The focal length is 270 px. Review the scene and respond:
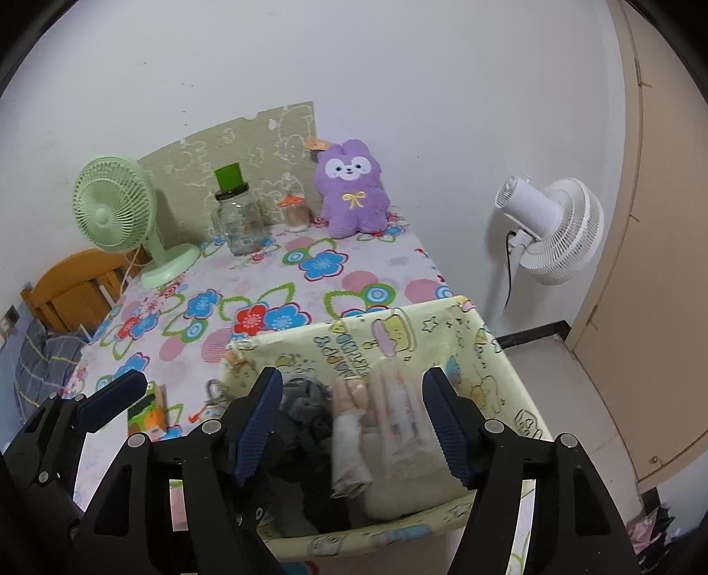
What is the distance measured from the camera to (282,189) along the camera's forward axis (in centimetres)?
59.0

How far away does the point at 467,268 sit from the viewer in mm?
784

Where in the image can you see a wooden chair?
(71, 288)

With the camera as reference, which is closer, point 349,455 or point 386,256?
point 349,455

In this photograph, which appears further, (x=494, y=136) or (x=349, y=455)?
(x=494, y=136)

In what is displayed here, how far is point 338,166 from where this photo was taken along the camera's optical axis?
49.4 centimetres

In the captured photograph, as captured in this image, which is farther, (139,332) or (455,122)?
(455,122)

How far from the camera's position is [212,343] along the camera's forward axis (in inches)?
13.37

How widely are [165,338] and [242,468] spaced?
0.395 m

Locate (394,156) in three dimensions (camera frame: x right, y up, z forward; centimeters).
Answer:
(10.0, 34.1, 56.5)

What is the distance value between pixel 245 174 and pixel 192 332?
396mm

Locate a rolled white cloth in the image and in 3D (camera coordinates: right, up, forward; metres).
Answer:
[349, 442], at (-0.001, -0.086, 0.153)

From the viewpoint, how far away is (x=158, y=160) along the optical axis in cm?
48.0

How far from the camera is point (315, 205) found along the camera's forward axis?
62.3cm

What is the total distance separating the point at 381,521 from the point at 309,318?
0.260 metres

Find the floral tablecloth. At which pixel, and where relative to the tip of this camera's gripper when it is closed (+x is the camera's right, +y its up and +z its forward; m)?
[265,283], offset (-0.143, 0.069, 0.305)

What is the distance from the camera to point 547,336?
110.3cm

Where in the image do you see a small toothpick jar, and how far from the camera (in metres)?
[295, 213], 0.550 metres

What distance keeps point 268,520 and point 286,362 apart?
0.129 m

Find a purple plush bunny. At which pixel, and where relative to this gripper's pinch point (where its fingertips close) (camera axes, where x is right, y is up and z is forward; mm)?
(351,190), offset (-2, 251, 358)

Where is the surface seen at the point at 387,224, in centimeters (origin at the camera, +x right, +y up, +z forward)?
(7.4, 16.3, 54.5)

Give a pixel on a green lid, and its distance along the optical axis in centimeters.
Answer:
(229, 178), 43.9 centimeters

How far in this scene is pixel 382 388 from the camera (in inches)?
7.32
